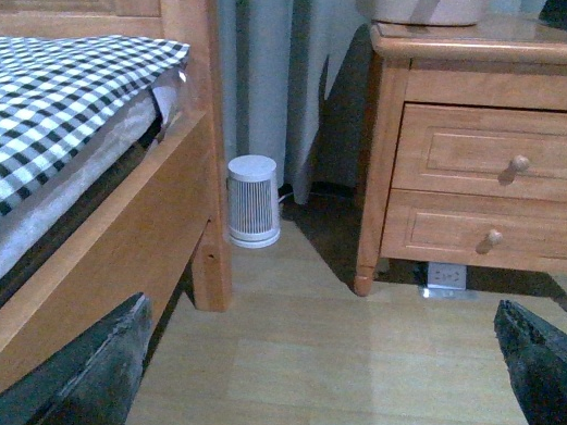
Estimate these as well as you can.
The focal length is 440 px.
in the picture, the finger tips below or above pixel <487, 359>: Above.
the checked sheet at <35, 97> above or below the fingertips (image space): Above.
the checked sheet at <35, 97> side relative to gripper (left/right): Left.
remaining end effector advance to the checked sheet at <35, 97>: 24.0cm.
